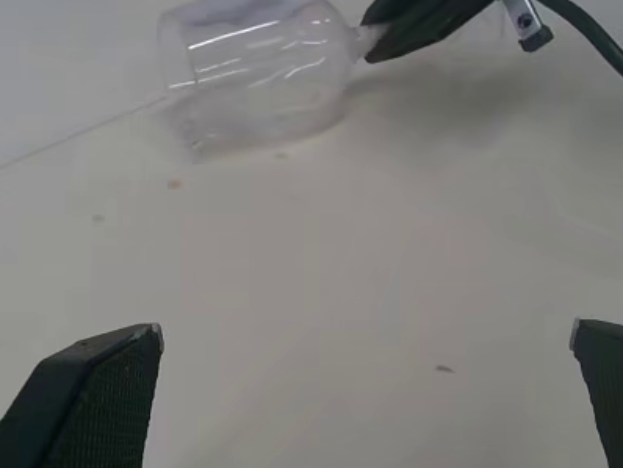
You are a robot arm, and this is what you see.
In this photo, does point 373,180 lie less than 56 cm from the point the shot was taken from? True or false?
True.
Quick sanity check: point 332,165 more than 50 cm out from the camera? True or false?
False.
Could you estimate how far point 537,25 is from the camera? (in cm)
Approx. 26.1 cm.
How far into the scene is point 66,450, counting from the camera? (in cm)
Approx. 6.4 cm.
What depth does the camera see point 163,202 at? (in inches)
Approx. 11.1 in.
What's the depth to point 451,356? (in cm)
Approx. 21.2 cm.
